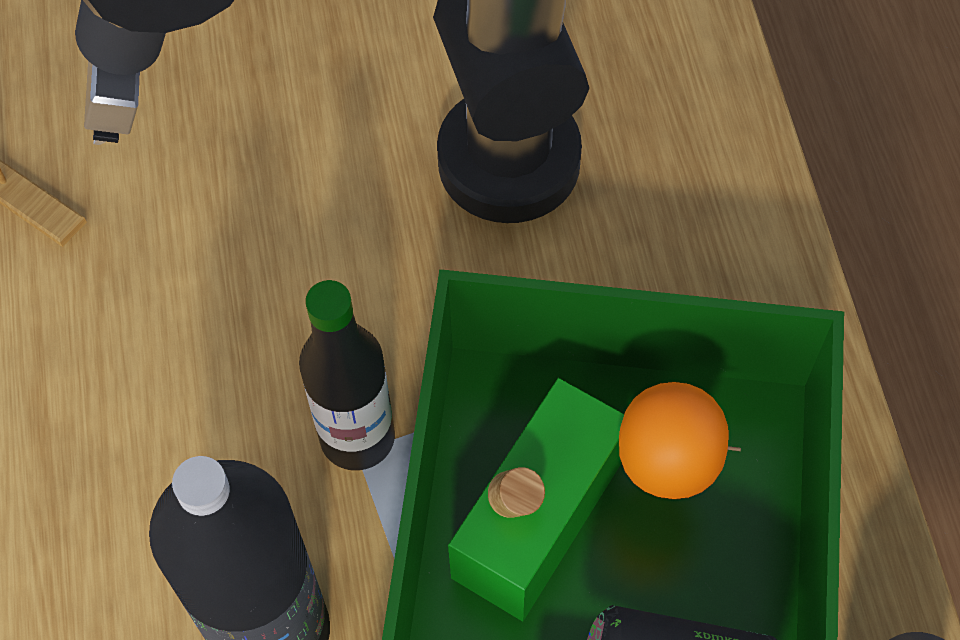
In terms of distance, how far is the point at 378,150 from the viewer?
133.8 cm

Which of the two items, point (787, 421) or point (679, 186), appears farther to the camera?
point (679, 186)

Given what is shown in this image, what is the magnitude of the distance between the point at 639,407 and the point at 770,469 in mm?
169

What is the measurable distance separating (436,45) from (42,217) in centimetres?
37.8

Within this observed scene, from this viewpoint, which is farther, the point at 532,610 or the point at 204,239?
the point at 204,239

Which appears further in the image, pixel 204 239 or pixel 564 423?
pixel 204 239

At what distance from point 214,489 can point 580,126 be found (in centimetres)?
59.8

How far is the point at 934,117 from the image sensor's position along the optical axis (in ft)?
7.582

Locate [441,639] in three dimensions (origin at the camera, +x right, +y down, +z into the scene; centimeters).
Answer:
(-2.9, 23.7, 114.0)

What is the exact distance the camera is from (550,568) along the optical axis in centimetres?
113.5

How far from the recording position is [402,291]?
1275 mm

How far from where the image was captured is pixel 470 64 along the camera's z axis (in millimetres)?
1151

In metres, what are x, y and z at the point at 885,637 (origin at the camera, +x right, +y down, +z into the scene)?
(0.301, 0.235, 1.140)

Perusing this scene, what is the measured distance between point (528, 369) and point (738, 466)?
183 millimetres

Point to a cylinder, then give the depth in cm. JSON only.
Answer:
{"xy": [516, 492], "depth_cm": 107.0}

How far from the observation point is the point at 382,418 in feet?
3.759

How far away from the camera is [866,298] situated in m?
2.174

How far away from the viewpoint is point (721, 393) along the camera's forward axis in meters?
1.227
